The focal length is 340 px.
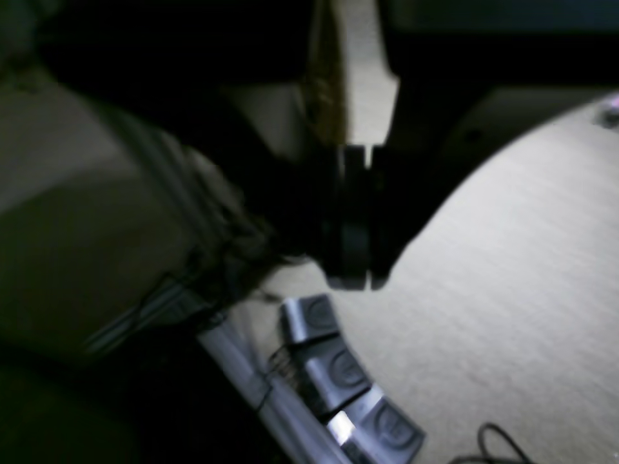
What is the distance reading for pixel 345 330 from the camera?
2.344 feet

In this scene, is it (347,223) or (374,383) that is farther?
(374,383)

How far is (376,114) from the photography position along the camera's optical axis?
43.54 inches

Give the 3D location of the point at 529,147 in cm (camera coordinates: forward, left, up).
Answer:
(96.8, -65.1, 25.3)

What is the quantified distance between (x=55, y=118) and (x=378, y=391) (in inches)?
52.85

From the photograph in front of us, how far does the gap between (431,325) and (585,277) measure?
0.363 meters

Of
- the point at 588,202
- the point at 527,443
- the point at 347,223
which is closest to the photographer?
the point at 347,223

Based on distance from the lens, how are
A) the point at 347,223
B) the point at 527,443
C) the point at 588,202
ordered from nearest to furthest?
the point at 347,223 → the point at 527,443 → the point at 588,202

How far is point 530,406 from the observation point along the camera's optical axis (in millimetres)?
580

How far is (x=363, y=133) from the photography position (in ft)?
3.476

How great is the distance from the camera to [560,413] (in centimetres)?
56.6

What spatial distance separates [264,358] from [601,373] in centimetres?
63.6

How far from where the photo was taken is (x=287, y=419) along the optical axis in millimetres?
580

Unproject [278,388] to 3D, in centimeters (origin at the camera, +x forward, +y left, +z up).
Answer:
(61.8, 5.3, -27.7)

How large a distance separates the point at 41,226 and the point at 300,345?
2.433 feet

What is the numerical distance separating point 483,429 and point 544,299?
0.302 m

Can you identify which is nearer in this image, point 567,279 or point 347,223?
point 347,223

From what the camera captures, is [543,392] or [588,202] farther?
[588,202]

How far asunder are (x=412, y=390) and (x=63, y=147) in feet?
3.988

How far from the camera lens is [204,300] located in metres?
0.731

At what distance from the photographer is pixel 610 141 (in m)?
0.939

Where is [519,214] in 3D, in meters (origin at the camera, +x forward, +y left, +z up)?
(0.827, -0.533, 0.045)

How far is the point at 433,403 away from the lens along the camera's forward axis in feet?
1.994
